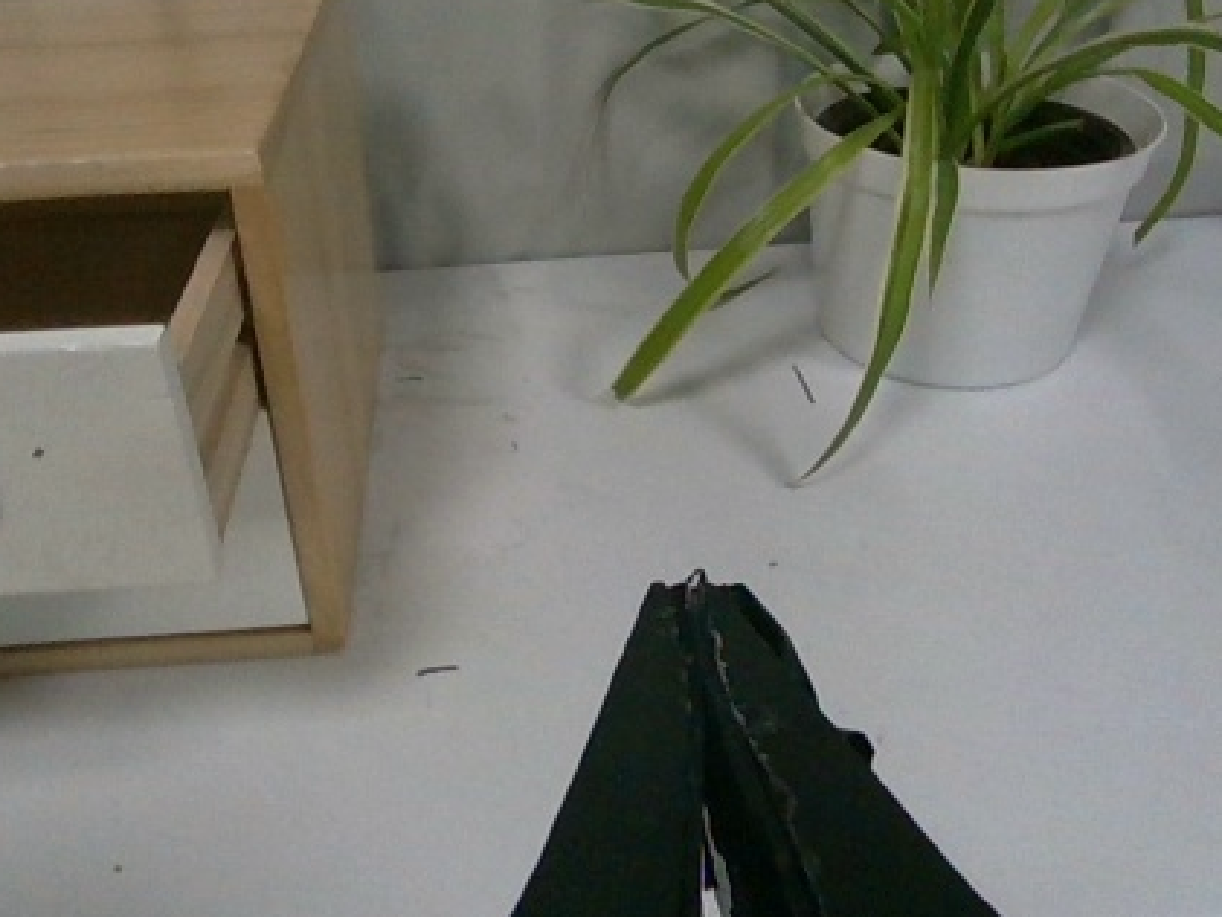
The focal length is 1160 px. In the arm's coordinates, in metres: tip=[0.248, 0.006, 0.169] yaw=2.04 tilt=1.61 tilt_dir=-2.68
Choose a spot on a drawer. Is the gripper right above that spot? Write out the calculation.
Drawer: at (53, 454)
Where the gripper would land: below the image
Error right in the image ≈ -0.131 m
Error up in the image ≈ 0.163 m
Image right, in the arm's axes = (cos(yaw), sin(yaw)) = (cos(2.04), sin(2.04)) = (-0.452, 0.892)
Image up, in the arm's axes = (-sin(yaw), cos(yaw)) = (-0.892, -0.452)
Move = error right * image right + error up * image up = -0.131 * (-0.452, 0.892) + 0.163 * (-0.892, -0.452) = (-0.086, -0.191) m
Target = tip + move = (0.248, 0.006) + (-0.086, -0.191) = (0.162, -0.185) m
Length of the move = sqrt((-0.086)^2 + (-0.191)^2) = 0.209 m
Lined up (within 0.02 m)? 0.209 >= 0.02, so no
